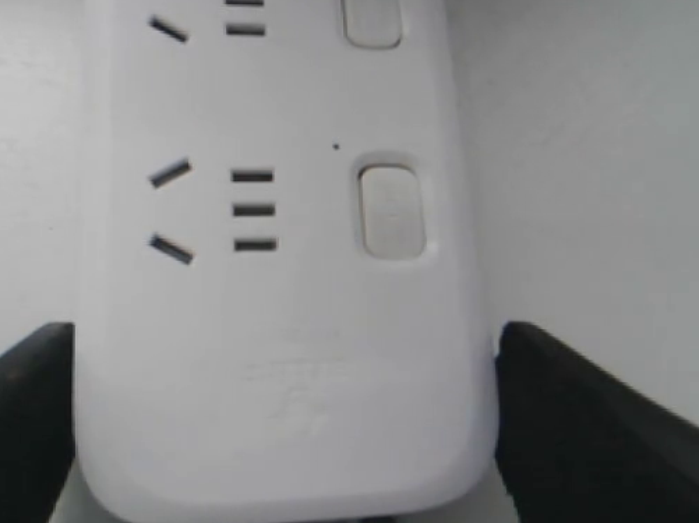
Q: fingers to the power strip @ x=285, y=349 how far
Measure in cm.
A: 1.2 centimeters
